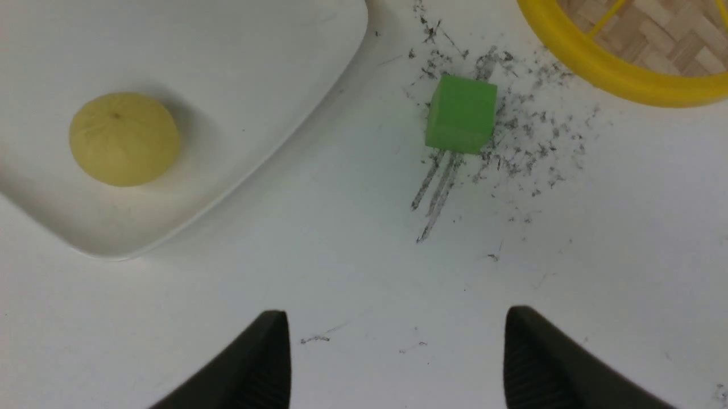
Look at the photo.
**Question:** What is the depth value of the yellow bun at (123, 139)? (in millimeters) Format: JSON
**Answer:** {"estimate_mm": 275}

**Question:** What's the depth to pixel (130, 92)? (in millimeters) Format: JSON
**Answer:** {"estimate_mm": 296}

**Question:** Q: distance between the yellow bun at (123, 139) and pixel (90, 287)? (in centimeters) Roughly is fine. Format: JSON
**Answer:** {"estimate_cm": 9}

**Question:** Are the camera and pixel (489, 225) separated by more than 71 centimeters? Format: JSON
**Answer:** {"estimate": false}

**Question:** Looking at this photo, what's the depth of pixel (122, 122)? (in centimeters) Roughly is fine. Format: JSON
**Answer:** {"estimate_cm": 28}

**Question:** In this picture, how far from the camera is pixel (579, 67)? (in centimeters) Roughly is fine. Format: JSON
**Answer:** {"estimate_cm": 36}

